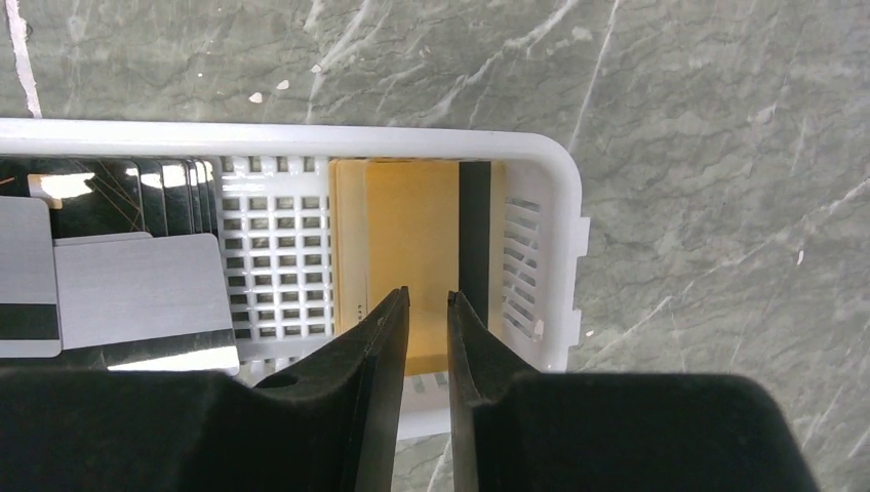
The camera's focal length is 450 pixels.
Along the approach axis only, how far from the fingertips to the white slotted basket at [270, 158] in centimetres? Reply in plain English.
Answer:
About 5.0 cm.
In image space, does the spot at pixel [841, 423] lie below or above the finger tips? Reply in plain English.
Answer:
In the picture, the spot at pixel [841, 423] is below the finger tips.
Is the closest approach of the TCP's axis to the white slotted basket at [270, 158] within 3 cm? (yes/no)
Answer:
No.
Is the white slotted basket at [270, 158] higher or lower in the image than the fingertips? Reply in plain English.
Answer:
The white slotted basket at [270, 158] is higher in the image.
